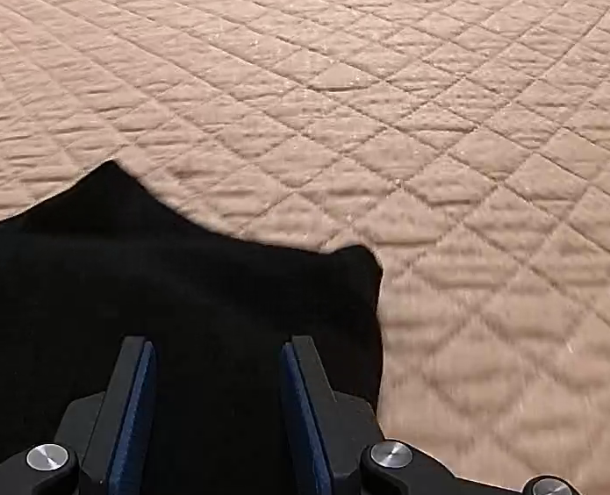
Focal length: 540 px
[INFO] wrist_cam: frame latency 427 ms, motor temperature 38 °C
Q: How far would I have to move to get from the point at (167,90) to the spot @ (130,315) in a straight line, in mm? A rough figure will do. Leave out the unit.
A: 184
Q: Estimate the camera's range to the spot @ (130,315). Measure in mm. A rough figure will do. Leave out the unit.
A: 149
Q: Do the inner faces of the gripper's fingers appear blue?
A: Yes, the inner faces of the gripper's fingers appear blue.
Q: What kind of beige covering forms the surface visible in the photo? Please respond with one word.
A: Quilt
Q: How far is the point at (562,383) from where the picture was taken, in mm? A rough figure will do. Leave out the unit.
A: 156
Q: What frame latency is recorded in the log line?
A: The recorded frame latency is 427 ms.
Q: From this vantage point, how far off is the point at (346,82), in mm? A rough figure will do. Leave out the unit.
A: 277
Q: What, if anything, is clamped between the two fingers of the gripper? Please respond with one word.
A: Nothing
